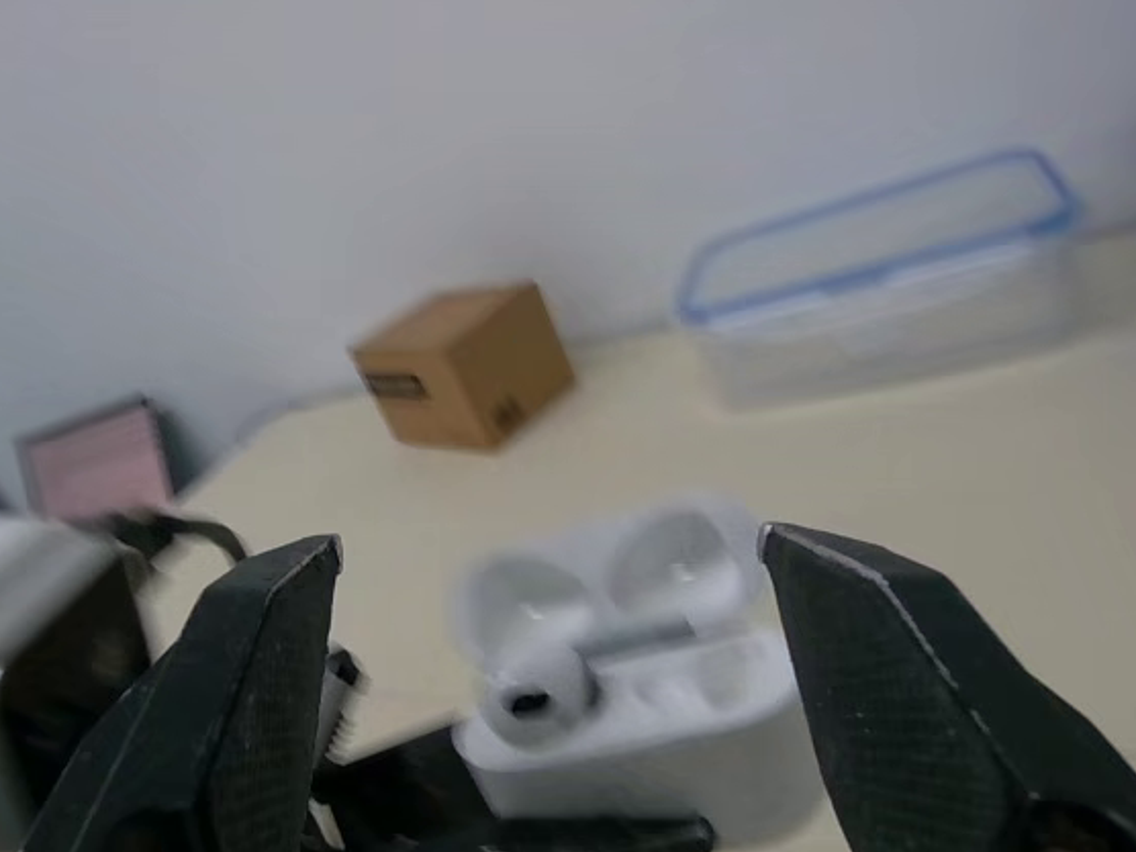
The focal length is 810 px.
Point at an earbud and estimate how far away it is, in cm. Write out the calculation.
Location: (540, 697)
Edge pixels: (484, 719), (590, 669)
Apparent span = √((590 − 484)² + (719 − 669)²) = 117 px
Physical span ≈ 2.0 cm
Depth = focal length × physical span / apparent span = 810 × 2.0 / 117 = 13.8 cm
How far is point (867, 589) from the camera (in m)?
0.08
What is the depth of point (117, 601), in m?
0.15
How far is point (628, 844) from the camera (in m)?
0.13
